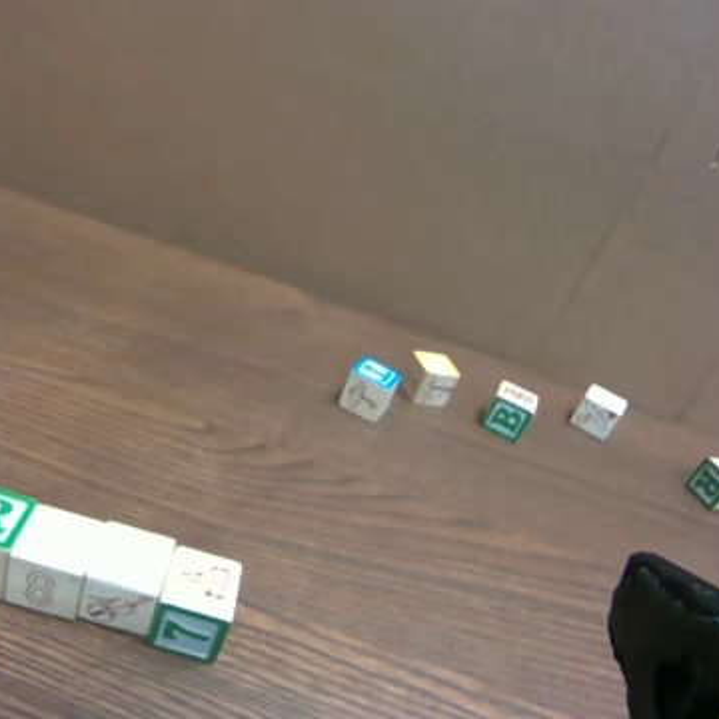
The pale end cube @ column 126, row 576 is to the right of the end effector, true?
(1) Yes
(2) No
(2)
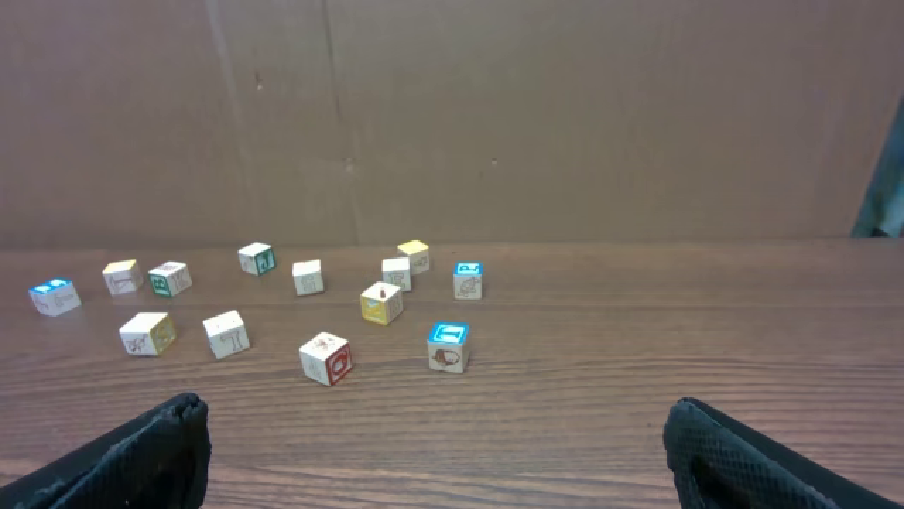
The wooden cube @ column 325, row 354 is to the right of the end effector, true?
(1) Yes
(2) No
(2)
